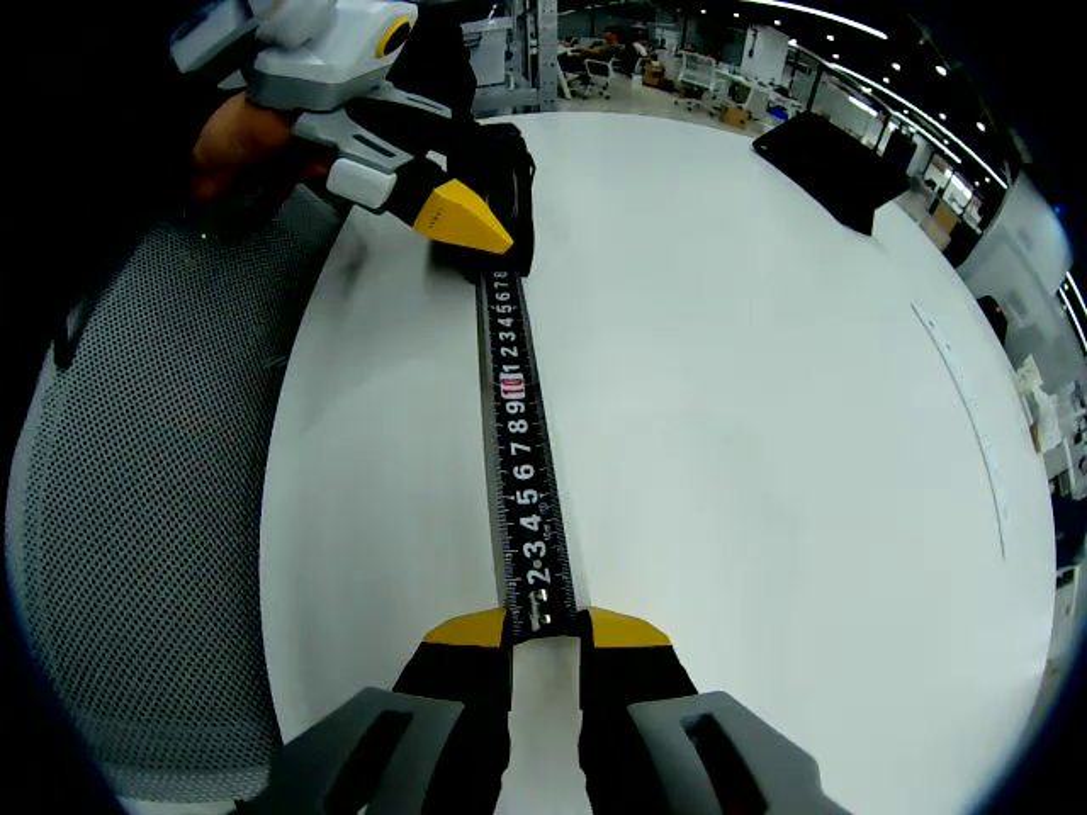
> Quick one: is the tape measure at (527, 510) under 4 cm wide?
yes
> Find the distance between the tape measure at (527, 510) and the camera. Measure in cm. Number only.
12.4
